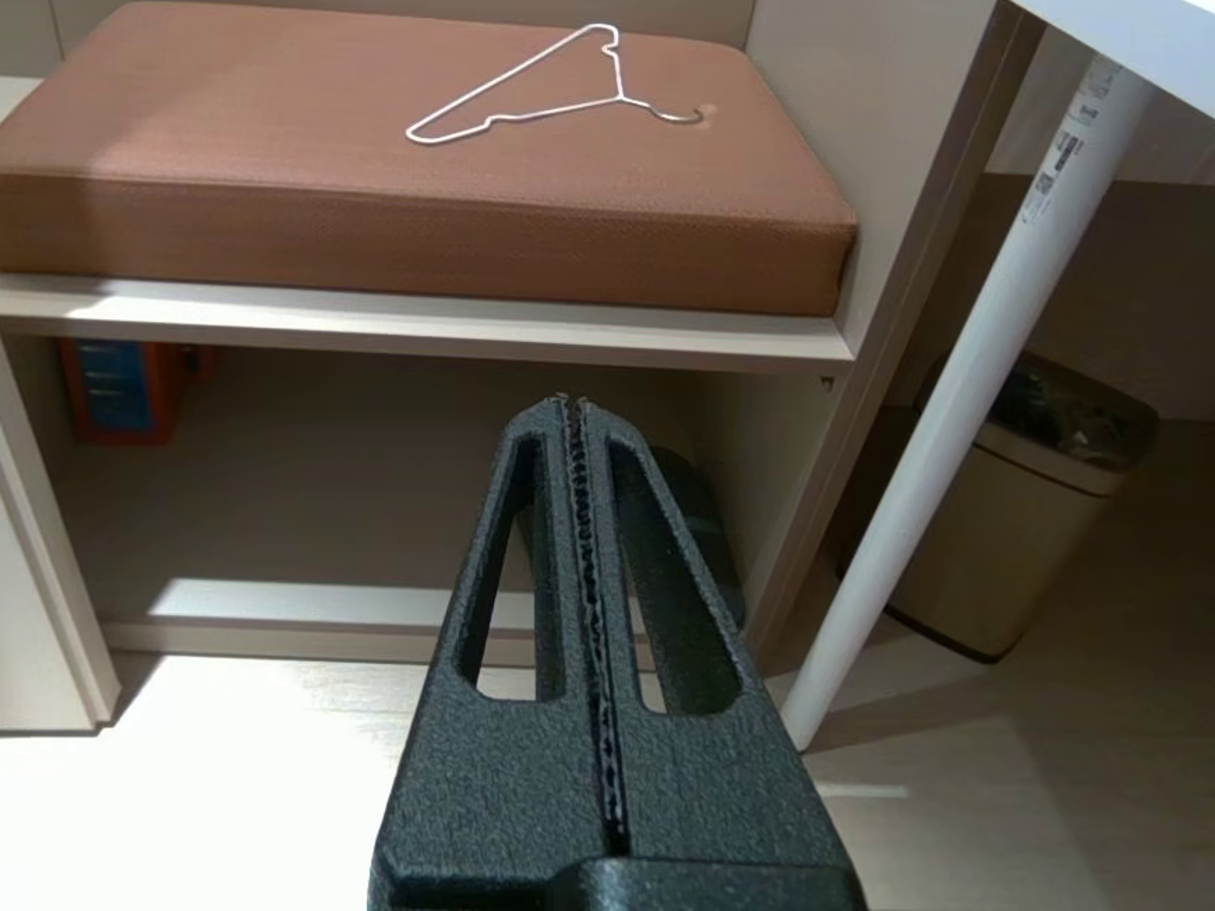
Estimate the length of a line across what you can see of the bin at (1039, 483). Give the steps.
True size ≈ 32.7 cm
Endpoints: (950, 647), (1096, 381)
Size in the image = √((1096 − 950)² + (647 − 381)²) = 303 px
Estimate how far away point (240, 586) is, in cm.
97.2
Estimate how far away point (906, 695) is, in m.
0.97
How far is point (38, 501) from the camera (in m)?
0.72
